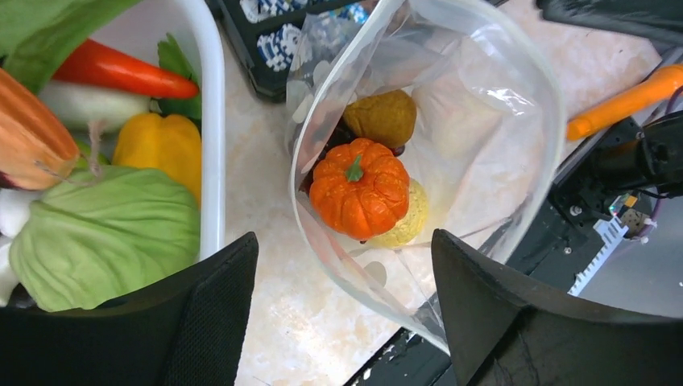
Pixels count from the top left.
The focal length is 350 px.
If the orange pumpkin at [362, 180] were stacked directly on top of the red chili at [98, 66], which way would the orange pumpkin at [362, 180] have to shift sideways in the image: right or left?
left

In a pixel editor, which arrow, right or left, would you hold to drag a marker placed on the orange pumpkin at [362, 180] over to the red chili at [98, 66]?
left

